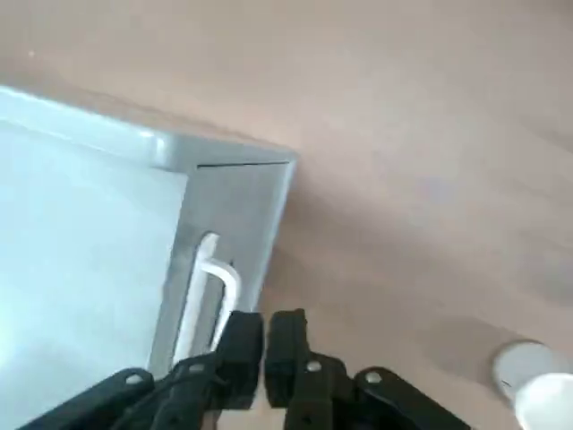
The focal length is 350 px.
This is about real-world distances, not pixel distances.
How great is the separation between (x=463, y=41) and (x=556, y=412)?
48.7 centimetres

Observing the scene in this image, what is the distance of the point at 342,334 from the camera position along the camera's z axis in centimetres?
52.3

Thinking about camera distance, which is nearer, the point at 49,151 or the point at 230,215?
the point at 49,151

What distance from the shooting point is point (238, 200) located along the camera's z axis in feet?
1.013

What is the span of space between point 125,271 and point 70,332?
0.199ft

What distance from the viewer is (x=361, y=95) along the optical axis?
46.3 centimetres

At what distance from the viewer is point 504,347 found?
1.576ft

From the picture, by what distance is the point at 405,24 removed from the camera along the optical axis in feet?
1.441

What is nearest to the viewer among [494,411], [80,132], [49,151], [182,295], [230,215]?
[80,132]

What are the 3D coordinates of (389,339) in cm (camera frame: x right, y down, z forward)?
(14.7, 17.8, 51.0)

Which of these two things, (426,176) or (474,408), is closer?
(426,176)

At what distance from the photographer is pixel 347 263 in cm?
50.4

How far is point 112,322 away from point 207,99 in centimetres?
38.3

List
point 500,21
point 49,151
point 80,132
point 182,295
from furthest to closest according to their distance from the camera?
point 500,21, point 182,295, point 49,151, point 80,132

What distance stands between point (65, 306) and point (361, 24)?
1.486 ft

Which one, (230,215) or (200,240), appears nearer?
(200,240)

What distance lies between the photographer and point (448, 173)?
1.502 ft

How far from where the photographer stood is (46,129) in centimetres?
16.0

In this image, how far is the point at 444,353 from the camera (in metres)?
0.498

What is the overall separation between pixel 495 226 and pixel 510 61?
0.207 metres

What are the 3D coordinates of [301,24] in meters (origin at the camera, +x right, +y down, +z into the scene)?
(0.016, -0.261, 0.463)

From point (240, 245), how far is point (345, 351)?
0.902ft

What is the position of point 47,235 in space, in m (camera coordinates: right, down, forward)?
(-0.142, 0.010, 0.202)
